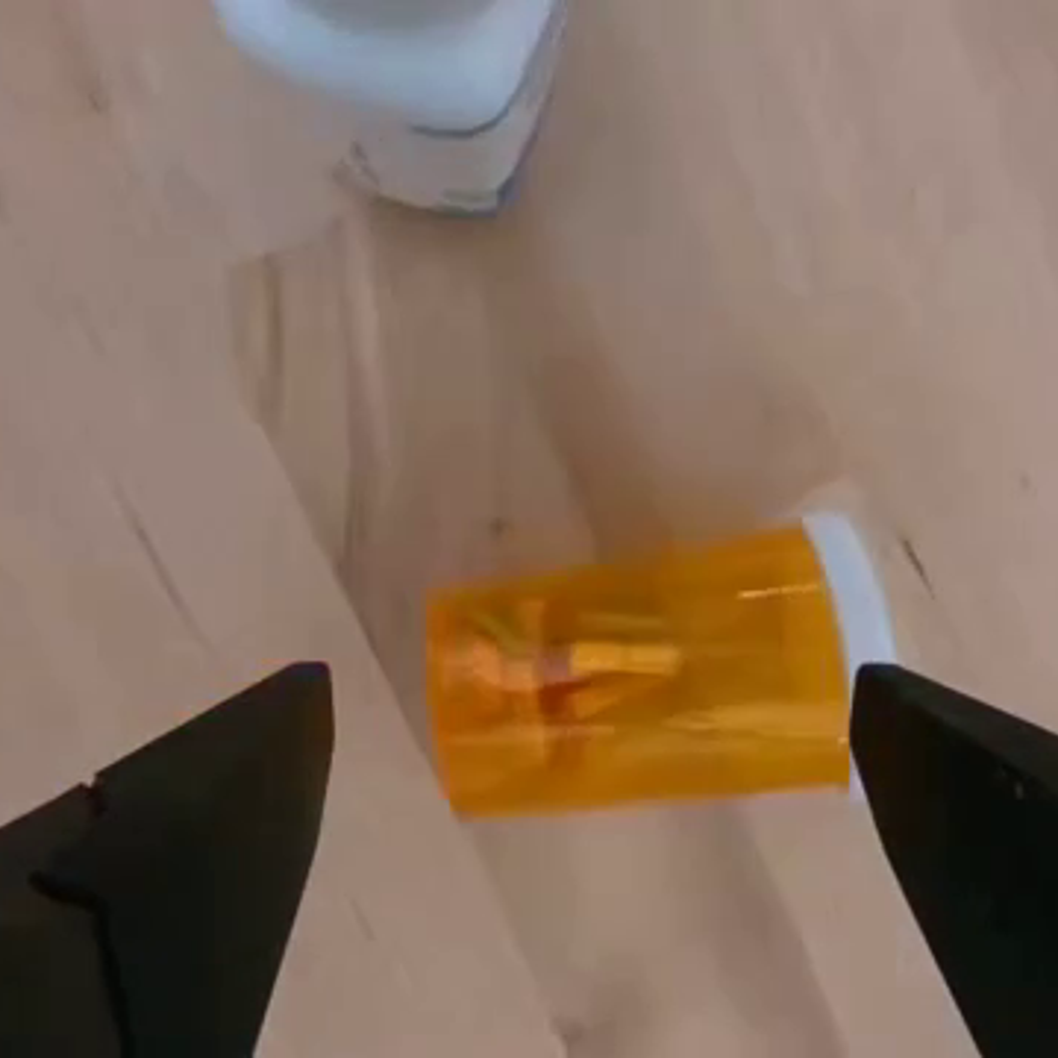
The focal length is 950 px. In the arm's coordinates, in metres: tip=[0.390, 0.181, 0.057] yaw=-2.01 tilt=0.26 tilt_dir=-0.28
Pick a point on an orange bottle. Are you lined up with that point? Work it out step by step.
Orange bottle: pixel (642, 680)
Spot straight below the gripper: (590, 623)
Gap right in the picture ≈ 0.008 m
Gap up in the picture ≈ -0.008 m
Picture right, in the arm's axes = (cos(yaw), sin(yaw)) = (cos(-2.01), sin(-2.01)) = (-0.425, -0.905)
Picture up, in the arm's axes = (-sin(yaw), cos(yaw)) = (0.905, -0.425)
Move = gap right × picture right + gap up × picture up = 0.008 × (-0.425, -0.905) + (-0.008) × (0.905, -0.425) = (-0.011, -0.004) m
Target = tip + move = (0.390, 0.181) + (-0.011, -0.004) = (0.379, 0.177) m
Distance to move = √((-0.011)² + (-0.004)²) = 0.012 m
Lined up (within 0.02 m)? 0.012 < 0.02, so yes
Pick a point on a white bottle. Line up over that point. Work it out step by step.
White bottle: pixel (433, 69)
Spot straight below the gripper: (590, 623)
Gap right in the picture ≈ -0.018 m
Gap up in the picture ≈ 0.070 m
Picture right, in the arm's axes = (cos(yaw), sin(yaw)) = (cos(-2.01), sin(-2.01)) = (-0.425, -0.905)
Picture up, in the arm's axes = (-sin(yaw), cos(yaw)) = (0.905, -0.425)
Move = gap right × picture right + gap up × picture up = -0.018 × (-0.425, -0.905) + 0.070 × (0.905, -0.425) = (0.071, -0.013) m
Target = tip + move = (0.390, 0.181) + (0.071, -0.013) = (0.461, 0.168) m
Distance to move = √(0.071² + (-0.013)²) = 0.072 m
Lined up already (within 0.02 m)? 0.072 ≥ 0.02, so no
